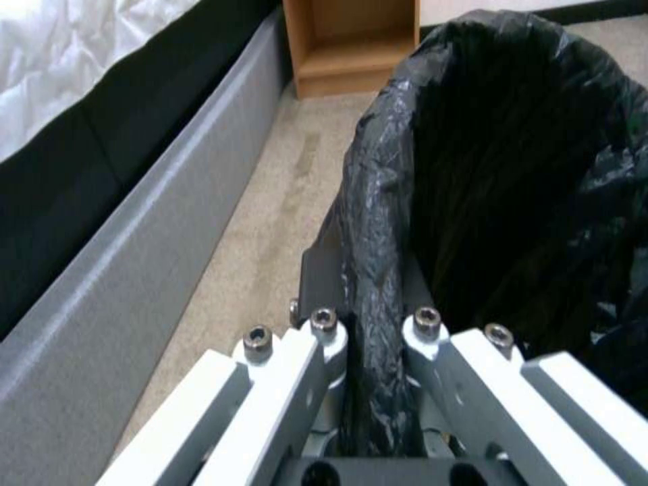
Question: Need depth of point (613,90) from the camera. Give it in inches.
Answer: 6.6 inches.

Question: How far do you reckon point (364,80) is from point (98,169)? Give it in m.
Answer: 0.806 metres.

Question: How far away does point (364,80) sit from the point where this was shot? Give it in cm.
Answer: 106.0 centimetres.

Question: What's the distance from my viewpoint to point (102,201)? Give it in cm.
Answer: 48.5 centimetres.

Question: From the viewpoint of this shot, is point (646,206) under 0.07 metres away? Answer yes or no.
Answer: No.

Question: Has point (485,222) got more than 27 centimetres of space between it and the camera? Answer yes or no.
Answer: No.

